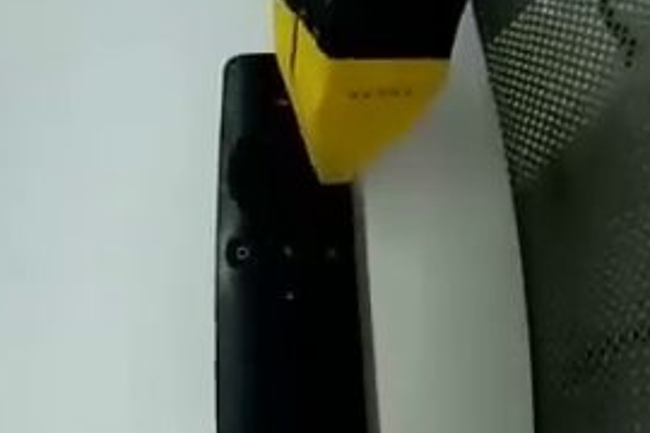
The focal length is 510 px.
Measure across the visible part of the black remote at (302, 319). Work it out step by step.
True span ≈ 3.6 cm
Edge pixels: (217, 319), (359, 319)
Span in the image = 359 − 217 = 142 px
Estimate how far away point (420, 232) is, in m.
0.15
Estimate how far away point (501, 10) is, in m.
0.18
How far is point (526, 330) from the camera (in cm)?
13.3
